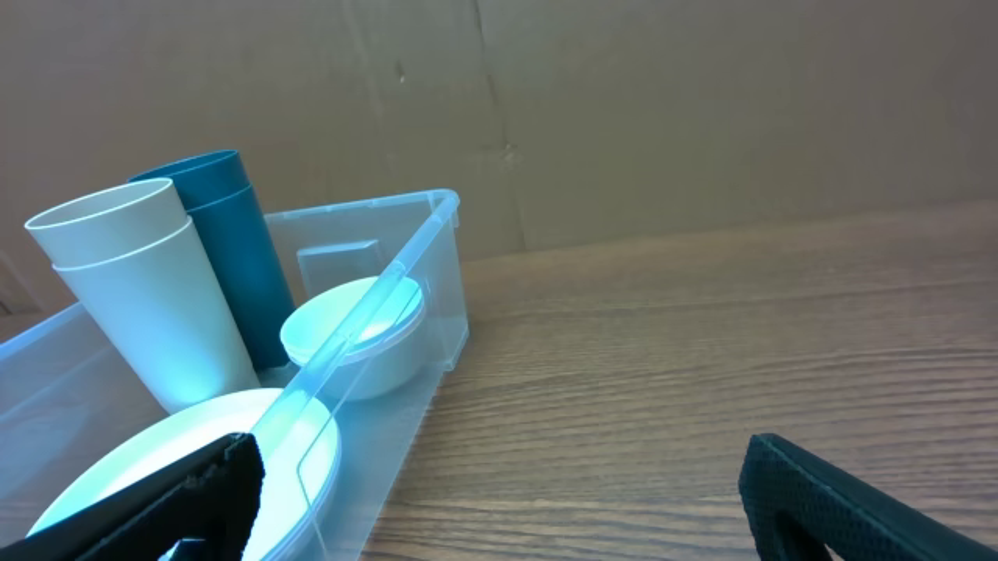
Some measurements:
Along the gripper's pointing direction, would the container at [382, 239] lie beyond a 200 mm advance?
Yes.
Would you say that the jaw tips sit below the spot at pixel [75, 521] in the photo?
No.
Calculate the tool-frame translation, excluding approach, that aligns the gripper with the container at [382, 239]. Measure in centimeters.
Left by 11.0 cm, down by 9.6 cm.
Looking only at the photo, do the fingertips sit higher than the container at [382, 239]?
No.
